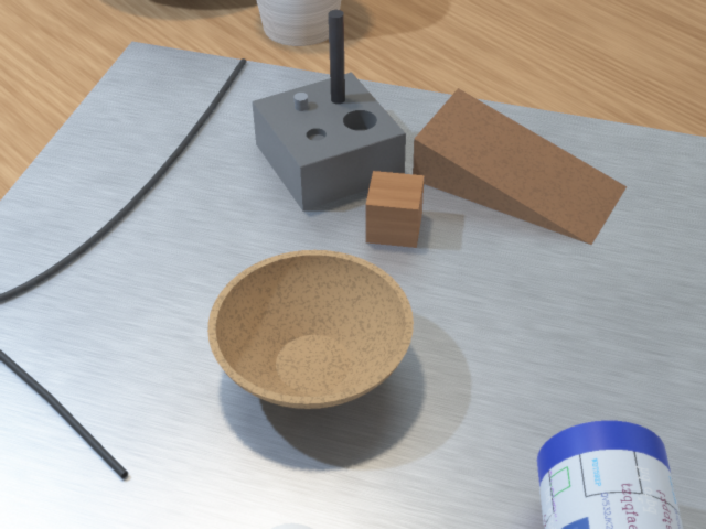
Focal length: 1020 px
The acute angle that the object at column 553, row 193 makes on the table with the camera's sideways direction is 30°.
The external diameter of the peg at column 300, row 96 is 9 millimeters.
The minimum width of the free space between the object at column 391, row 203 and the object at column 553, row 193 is 25 millimeters.
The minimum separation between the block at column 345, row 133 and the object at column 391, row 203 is 18 millimeters.
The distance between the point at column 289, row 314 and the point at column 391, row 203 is 90 millimeters.
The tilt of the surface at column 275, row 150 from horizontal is 90°.
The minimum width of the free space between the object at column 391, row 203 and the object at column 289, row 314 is 47 millimeters.
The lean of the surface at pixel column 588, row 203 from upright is 75°.
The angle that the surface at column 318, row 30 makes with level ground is 82°.
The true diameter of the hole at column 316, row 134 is 12 millimeters.
